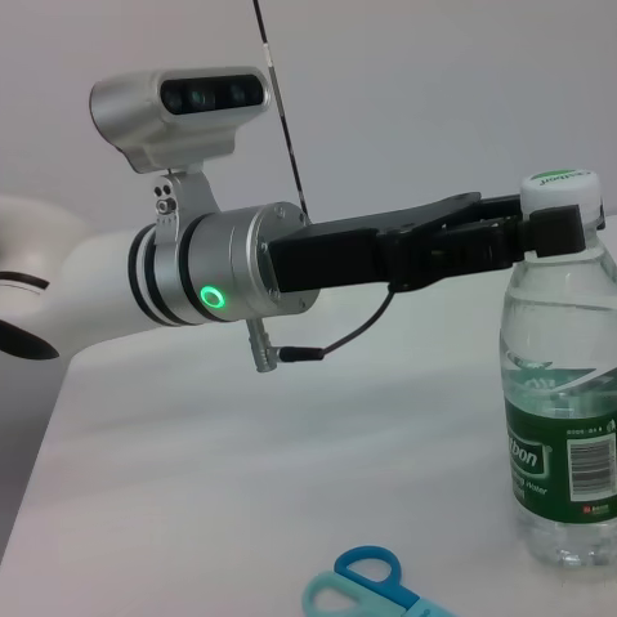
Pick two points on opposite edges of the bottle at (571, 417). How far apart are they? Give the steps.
Physical span ≈ 17.7 cm
Edges: (561, 172), (578, 565)
Span in the image = √((578 - 561)² + (565 - 172)²) = 393 px
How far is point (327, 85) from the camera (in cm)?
71.4
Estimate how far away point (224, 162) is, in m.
0.721
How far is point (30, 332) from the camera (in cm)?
40.2
